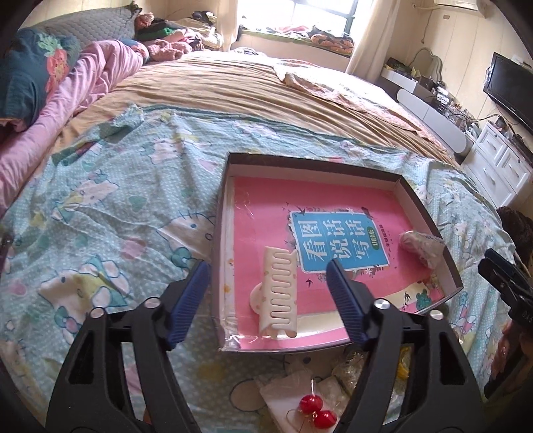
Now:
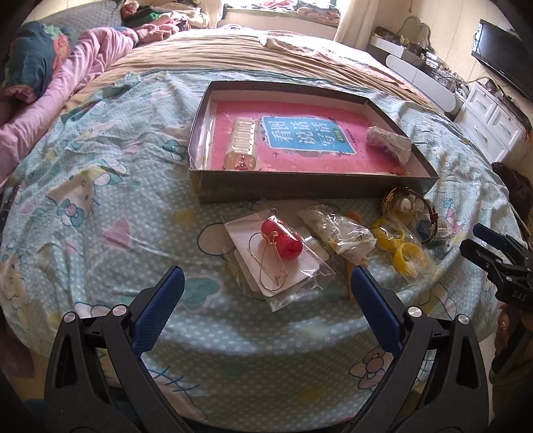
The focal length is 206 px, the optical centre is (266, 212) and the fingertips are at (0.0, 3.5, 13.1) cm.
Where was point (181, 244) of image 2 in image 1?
[213, 400]
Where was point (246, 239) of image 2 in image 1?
[283, 410]
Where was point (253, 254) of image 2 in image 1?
[291, 422]
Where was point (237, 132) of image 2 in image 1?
[273, 271]
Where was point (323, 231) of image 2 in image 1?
[353, 389]
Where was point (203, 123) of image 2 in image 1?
[221, 230]
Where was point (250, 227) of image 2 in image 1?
[285, 394]
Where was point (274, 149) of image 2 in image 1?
[307, 274]
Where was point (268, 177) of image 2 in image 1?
[308, 351]
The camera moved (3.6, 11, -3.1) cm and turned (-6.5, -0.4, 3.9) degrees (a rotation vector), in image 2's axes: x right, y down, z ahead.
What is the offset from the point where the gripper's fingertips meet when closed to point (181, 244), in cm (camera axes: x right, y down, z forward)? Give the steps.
In image 1: (213, 400)
Lens distortion: too large to triangulate
Depth ≈ 15.2 cm
Right of the camera ≈ -6.7 cm
Down from the camera ≈ 2.5 cm
From the fingertips = (right, down, depth) − fingertips = (-6.7, 2.5, 15.2) − (0.0, 3.5, 13.1) = (-6.7, -1.0, 2.1) cm
Between the fingers? no
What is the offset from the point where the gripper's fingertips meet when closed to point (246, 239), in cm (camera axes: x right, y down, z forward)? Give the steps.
In image 1: (283, 410)
Lens distortion: too large to triangulate
Depth ≈ 14.1 cm
Right of the camera = (x − centre x) × depth ÷ focal length = (246 − 266) × 14.1 ÷ 206 = -1.4 cm
Down from the camera = (y − centre y) × depth ÷ focal length = (239 − 212) × 14.1 ÷ 206 = 1.8 cm
From the fingertips = (right, down, depth) − fingertips = (-1.4, 1.8, 14.1) − (0.0, 3.5, 13.1) = (-1.4, -1.7, 1.0) cm
Between the fingers? maybe
